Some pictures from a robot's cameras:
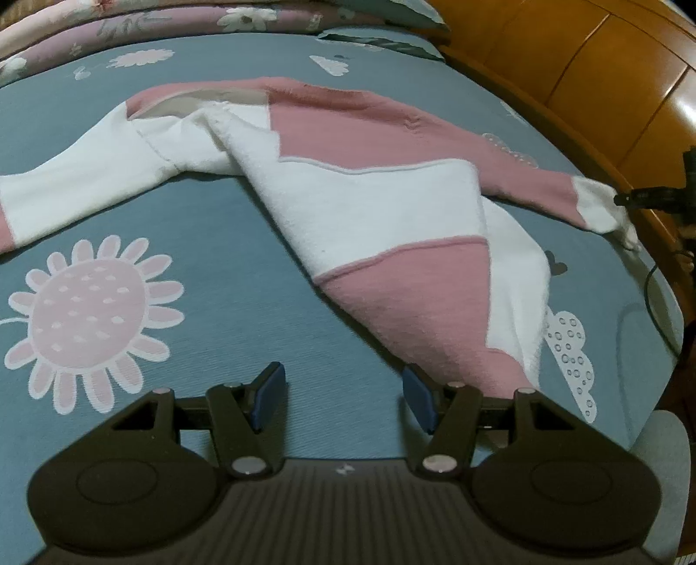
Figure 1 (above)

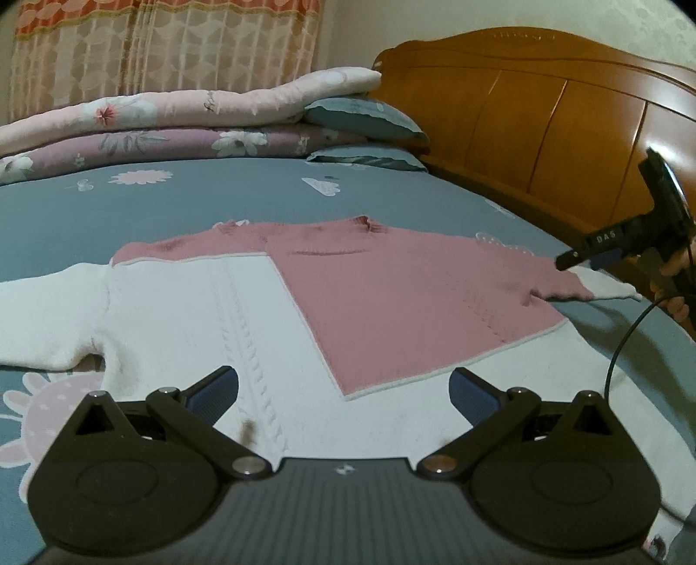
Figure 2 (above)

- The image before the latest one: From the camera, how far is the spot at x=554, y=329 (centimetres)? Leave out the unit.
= 26.1
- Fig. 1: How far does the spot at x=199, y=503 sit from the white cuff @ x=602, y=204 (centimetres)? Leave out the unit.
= 61.0
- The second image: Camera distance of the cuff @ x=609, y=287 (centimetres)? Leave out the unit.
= 44.5
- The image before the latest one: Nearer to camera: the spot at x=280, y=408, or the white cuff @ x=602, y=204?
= spot at x=280, y=408
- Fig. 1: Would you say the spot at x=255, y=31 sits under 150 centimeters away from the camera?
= yes
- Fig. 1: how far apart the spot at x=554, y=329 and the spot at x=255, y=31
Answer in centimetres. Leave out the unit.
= 96.4
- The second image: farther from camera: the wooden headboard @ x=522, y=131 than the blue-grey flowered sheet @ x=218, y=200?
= yes
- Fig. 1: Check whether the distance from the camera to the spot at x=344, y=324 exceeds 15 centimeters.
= yes
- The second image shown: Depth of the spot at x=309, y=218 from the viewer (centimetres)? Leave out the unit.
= 46.1
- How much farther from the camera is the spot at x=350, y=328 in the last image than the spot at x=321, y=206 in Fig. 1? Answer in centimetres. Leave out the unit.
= 3.6
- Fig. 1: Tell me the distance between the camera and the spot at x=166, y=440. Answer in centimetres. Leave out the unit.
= 6.5
